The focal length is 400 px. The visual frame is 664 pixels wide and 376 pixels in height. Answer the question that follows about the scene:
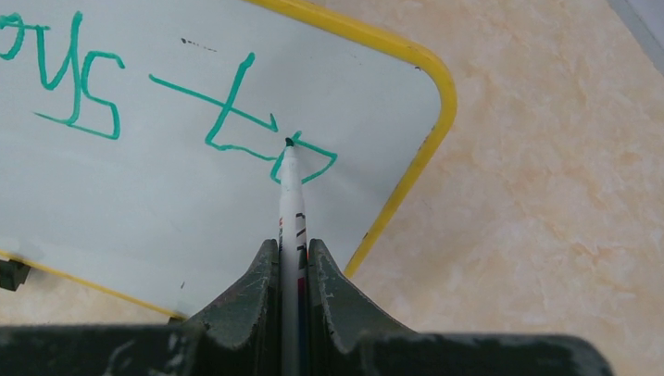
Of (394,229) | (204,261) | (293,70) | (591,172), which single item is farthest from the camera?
(591,172)

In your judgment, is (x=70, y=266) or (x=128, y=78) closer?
(x=128, y=78)

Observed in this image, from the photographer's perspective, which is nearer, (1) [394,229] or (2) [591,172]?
(1) [394,229]

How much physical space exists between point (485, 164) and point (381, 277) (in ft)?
0.487

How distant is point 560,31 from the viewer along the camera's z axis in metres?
0.411

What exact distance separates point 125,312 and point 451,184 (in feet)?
1.061

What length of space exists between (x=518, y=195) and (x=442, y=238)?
0.086 m

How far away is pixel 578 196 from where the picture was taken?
0.404 m

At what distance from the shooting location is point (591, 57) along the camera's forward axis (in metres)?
0.413

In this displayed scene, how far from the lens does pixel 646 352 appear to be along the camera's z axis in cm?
40.4

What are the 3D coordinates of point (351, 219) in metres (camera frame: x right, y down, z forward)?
(0.009, 0.016, 0.205)

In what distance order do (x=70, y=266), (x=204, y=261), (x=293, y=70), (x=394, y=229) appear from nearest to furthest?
(x=293, y=70) → (x=204, y=261) → (x=70, y=266) → (x=394, y=229)

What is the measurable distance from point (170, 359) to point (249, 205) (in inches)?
7.33

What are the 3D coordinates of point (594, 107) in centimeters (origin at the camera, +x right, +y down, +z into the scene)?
(26.0, -8.0, 41.1)

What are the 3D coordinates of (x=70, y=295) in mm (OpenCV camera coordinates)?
(-235, 97, 342)

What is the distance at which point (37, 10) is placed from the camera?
0.159 meters

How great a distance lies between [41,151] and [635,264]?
0.512 metres

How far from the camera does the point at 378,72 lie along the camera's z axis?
0.150 meters

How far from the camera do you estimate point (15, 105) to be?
198 mm

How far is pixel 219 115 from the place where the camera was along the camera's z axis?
17.8cm

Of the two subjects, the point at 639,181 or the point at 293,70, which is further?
the point at 639,181

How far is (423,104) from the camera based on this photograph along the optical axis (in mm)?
155

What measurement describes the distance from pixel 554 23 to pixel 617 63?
76 millimetres
